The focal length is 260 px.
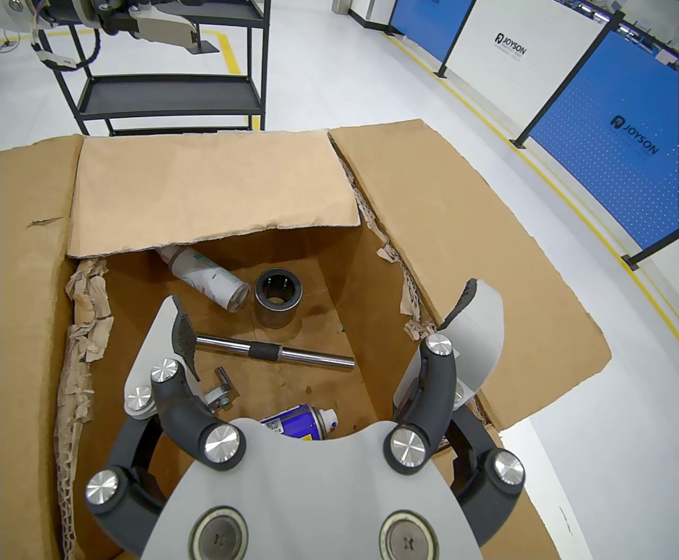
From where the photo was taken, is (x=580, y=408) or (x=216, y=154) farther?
(x=580, y=408)

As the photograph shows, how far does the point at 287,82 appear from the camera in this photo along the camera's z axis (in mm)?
1996

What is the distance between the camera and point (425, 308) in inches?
7.53

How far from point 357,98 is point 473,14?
1.70m

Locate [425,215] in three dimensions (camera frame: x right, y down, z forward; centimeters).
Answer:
(9.2, -5.4, 22.4)

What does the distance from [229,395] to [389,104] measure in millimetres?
2555

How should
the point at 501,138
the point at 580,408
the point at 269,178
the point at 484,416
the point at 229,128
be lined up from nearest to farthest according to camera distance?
the point at 484,416
the point at 269,178
the point at 580,408
the point at 229,128
the point at 501,138

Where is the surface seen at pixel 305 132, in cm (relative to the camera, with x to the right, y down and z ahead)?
(-1.8, -15.3, 26.9)

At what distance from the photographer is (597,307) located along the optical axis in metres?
1.37

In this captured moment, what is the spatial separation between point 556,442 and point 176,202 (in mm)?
1483

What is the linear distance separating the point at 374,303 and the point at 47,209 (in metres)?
0.27

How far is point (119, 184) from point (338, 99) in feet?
7.50

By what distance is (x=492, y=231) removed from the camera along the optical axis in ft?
0.72

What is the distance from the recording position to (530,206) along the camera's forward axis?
1.75m

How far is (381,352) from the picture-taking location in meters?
0.26

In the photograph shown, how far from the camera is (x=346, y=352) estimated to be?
319mm

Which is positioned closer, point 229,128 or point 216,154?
point 216,154

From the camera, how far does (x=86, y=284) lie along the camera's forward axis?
165mm

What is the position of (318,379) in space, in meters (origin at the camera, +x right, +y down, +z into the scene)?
(-0.005, 0.120, 0.297)

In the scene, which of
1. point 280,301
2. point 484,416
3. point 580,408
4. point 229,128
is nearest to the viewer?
point 484,416

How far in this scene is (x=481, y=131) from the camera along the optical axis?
2.20 meters

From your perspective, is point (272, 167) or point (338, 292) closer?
point (272, 167)

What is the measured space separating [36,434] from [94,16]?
32.0 centimetres
